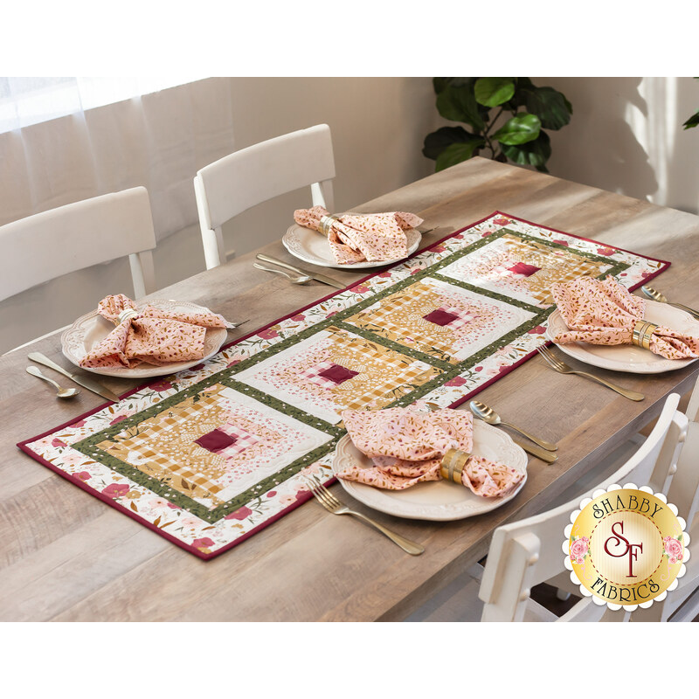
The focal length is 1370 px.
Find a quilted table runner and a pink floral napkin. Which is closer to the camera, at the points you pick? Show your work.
Quilted table runner: pixel (315, 374), depth ≈ 218.3 cm
Pink floral napkin: pixel (419, 450), depth ≈ 194.9 cm
Comparison: 194.9 < 218.3
Closer: pink floral napkin
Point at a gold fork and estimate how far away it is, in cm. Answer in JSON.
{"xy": [345, 510], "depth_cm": 189.7}
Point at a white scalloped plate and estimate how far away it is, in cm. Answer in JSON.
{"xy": [436, 490], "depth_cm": 193.2}
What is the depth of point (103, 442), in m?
2.029
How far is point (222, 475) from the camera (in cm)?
196.2
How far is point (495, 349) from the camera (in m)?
2.258
